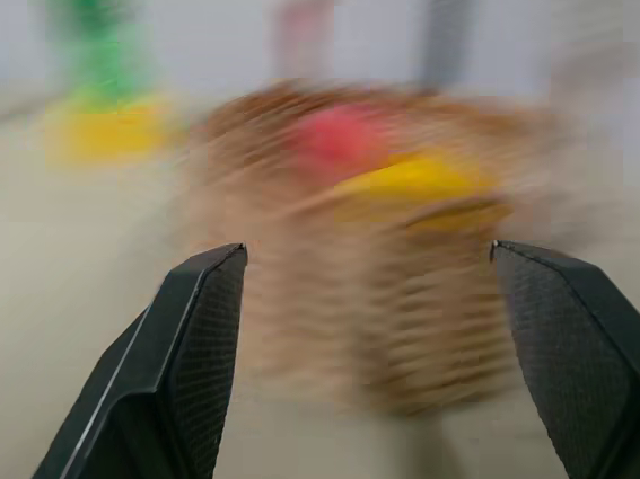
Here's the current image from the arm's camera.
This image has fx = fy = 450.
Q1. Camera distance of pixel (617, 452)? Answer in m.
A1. Maybe 0.061 meters.

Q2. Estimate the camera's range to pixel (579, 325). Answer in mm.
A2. I'd say 68 millimeters.

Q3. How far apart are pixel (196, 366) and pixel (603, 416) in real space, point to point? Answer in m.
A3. Around 0.060 meters.

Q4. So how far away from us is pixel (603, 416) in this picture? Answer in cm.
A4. Around 6.2 centimeters.

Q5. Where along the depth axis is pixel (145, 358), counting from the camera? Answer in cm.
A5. Approximately 6.1 centimeters.

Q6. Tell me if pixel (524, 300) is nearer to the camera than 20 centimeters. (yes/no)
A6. yes

